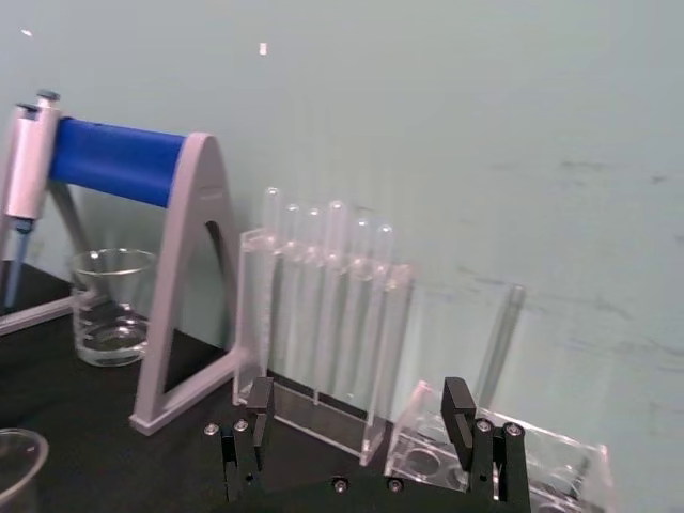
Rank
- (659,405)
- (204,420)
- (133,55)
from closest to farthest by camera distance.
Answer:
1. (659,405)
2. (204,420)
3. (133,55)

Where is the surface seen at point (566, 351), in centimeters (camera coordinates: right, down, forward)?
(19.1, 7.9, 35.1)

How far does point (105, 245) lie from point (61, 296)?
106mm

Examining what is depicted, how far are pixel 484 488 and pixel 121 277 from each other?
0.44 meters

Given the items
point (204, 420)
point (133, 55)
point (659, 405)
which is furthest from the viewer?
point (133, 55)

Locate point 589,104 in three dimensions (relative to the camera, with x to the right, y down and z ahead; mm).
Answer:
(182, -111, 304)

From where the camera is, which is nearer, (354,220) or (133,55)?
(354,220)

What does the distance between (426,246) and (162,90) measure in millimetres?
367

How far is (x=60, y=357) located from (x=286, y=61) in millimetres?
421

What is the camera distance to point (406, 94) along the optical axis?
14.37 inches

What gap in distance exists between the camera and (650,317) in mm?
317

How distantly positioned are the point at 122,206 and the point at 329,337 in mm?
361

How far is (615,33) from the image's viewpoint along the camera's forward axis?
289 mm

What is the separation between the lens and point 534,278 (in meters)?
0.35

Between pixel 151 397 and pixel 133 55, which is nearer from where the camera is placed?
pixel 151 397

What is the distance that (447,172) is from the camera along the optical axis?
1.194 ft

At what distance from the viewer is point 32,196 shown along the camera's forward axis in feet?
1.46

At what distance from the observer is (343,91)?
392 mm

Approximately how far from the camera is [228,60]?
0.45 meters

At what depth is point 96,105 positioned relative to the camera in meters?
0.56

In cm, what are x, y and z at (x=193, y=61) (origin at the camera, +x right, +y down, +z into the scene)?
(-16.3, -22.0, 47.0)

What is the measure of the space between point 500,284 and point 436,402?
0.13 meters
